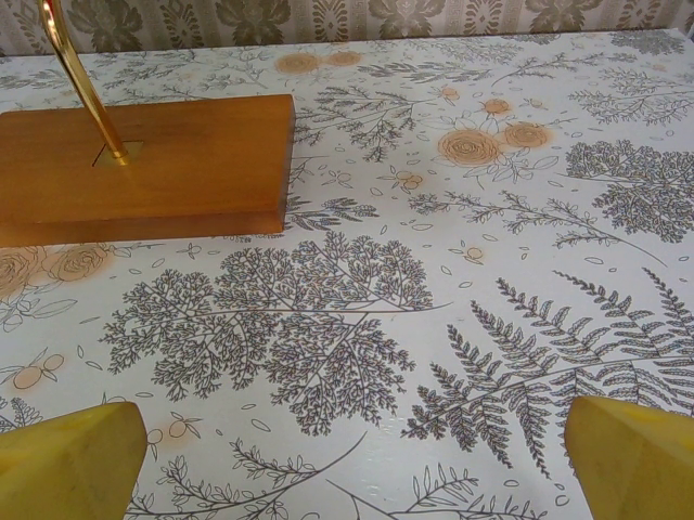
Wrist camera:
What's the z-distance of the point at (291, 493) from the camera? 5.9 inches
What's the z-distance of the point at (102, 35) from the camera? 16.0 inches
What's the z-distance of the point at (457, 243) from the camera? 8.8 inches
What's the z-distance of the point at (301, 167) from the camera? 10.7 inches
